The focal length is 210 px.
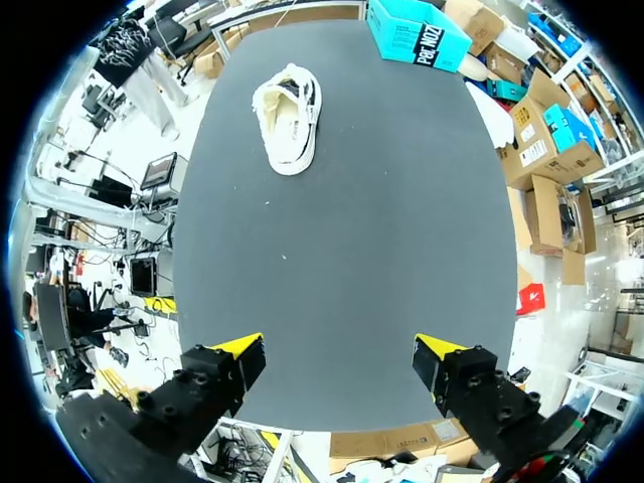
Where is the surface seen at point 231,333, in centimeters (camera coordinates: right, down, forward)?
(-17.9, 13.2, 31.5)

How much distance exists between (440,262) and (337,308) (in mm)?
183

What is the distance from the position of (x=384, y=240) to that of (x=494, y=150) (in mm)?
362

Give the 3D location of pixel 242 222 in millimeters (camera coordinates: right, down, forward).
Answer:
(-160, -58, 331)

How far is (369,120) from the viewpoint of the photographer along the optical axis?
0.34 meters

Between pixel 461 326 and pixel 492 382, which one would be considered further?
pixel 461 326

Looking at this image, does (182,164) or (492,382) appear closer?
(492,382)

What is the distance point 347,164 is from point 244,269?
0.808 ft

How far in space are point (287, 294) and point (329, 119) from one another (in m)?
0.33

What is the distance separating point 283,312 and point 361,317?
12.3 cm

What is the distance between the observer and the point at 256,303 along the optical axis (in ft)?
1.05

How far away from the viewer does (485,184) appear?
330mm

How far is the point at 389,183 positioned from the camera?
331mm

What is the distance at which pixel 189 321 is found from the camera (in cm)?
31.8

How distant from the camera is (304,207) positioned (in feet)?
1.08

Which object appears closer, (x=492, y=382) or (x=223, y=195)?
(x=492, y=382)

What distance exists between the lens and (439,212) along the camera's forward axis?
1.070 ft

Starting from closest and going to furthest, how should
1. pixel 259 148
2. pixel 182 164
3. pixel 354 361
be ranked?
pixel 354 361 → pixel 259 148 → pixel 182 164

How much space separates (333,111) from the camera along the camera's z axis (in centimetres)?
34.5

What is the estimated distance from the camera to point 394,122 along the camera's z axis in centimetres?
34.1

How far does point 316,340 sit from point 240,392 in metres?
0.25

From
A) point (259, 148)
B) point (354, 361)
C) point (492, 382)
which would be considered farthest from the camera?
point (259, 148)

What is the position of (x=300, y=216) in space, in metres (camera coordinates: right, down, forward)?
(-0.057, -0.064, 0.329)
